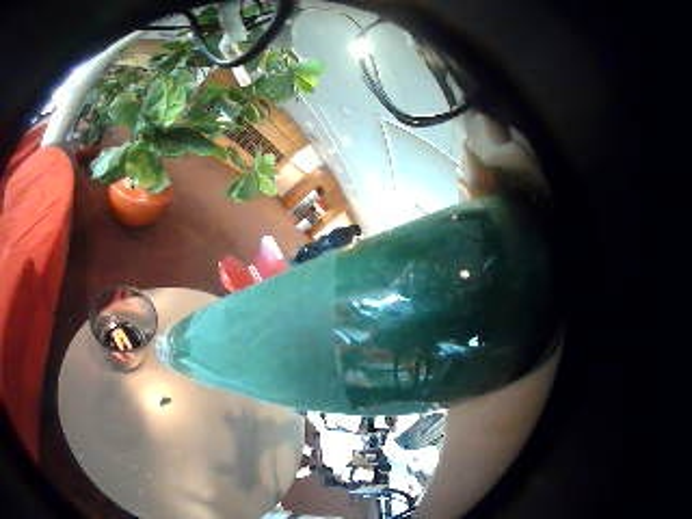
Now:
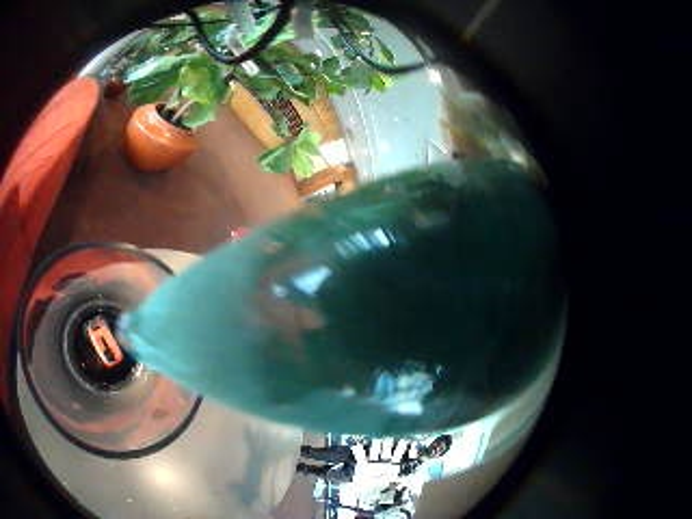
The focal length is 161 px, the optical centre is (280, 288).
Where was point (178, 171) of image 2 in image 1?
[163, 222]
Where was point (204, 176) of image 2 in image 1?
[189, 218]
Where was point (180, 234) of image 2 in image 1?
[178, 274]
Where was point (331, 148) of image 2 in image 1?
[302, 156]
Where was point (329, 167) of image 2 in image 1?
[306, 175]
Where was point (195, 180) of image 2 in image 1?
[182, 224]
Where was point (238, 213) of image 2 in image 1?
[228, 242]
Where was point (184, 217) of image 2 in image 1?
[179, 259]
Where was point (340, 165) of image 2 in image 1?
[316, 170]
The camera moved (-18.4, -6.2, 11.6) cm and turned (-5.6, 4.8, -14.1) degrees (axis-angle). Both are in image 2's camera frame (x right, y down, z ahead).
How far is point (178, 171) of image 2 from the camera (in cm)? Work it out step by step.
Same point in image 1: (163, 222)
Lens distortion: too large to triangulate
Depth ≈ 121.3 cm
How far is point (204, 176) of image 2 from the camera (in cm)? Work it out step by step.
Same point in image 1: (189, 218)
Lens distortion: too large to triangulate
Depth ≈ 155.0 cm
